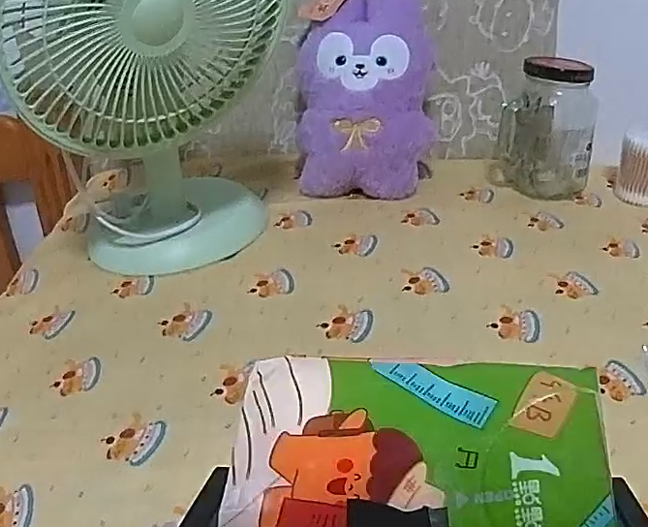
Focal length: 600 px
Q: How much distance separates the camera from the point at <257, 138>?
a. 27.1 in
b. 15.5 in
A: a
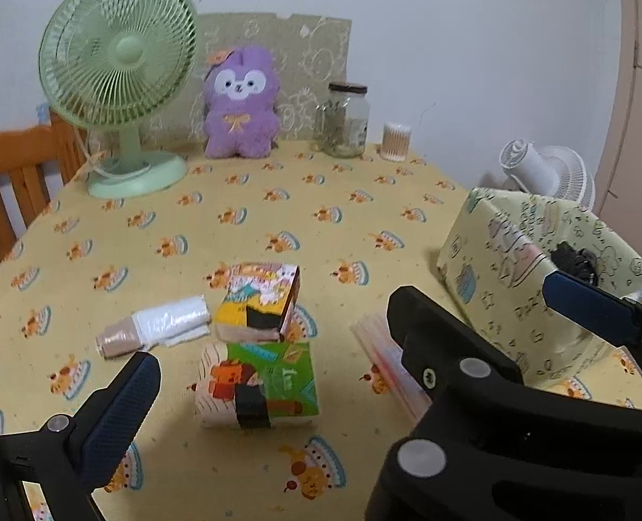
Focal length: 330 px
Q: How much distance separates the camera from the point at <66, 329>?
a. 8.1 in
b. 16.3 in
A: a
